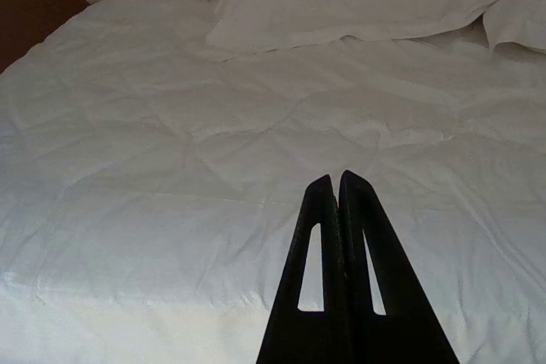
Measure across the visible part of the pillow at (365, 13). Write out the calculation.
Actual size ≈ 59.0 cm
Endpoints: (217, 13), (480, 13)
Size in pixels = 480 − 217 = 263 px
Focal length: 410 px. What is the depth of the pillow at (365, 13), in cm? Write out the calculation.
Distance from the camera = focal length × actual size / size in pixels = 410 × 59.0 / 263 = 92.0 cm
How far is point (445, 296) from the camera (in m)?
0.466
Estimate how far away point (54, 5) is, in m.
2.007
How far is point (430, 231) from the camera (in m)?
0.518
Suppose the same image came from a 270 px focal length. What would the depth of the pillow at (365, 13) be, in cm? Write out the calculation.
Distance from the camera = focal length × actual size / size in pixels = 270 × 59.0 / 263 = 60.6 cm
